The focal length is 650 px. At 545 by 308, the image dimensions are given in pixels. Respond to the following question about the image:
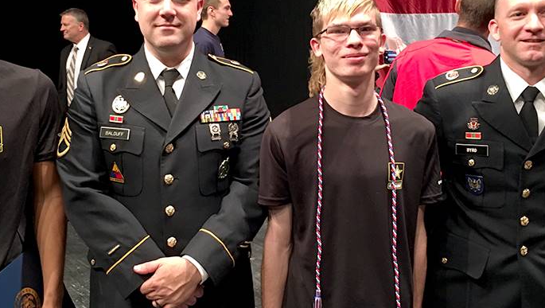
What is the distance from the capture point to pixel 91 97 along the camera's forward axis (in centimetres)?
166

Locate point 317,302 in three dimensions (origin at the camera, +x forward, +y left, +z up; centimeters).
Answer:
(159, -11, -36)

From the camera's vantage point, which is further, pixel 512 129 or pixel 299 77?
pixel 299 77

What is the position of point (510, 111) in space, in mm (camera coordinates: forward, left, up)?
(1712, -614, 109)

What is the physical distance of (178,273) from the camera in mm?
1554

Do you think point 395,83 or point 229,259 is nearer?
point 229,259

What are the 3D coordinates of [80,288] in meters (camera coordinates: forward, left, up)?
(3.59, 1.07, -0.75)

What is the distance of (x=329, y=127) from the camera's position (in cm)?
162

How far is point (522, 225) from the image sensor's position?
169 cm

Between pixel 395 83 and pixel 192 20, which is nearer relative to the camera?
pixel 192 20

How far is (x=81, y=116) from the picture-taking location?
1646 mm

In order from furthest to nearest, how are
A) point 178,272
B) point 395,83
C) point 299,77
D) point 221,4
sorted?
point 299,77, point 221,4, point 395,83, point 178,272

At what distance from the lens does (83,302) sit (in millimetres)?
3416

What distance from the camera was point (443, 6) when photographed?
4951mm

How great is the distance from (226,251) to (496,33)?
3.11 ft

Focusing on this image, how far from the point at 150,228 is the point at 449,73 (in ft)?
3.07

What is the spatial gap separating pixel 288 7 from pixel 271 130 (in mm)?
4409

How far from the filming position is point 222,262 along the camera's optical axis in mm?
1601

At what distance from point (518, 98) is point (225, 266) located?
87 centimetres

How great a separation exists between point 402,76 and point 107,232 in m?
1.60

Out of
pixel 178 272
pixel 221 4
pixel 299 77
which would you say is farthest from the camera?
pixel 299 77

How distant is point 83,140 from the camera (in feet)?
5.34

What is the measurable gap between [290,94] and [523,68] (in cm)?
432
